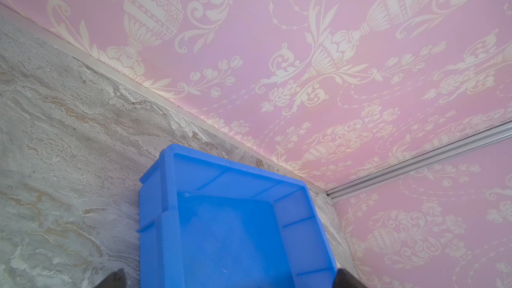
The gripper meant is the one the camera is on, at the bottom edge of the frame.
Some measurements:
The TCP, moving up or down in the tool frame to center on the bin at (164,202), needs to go 4.7 cm down.
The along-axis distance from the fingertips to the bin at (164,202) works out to 11.5 cm.
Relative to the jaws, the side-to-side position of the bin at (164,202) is 6.4 cm left.
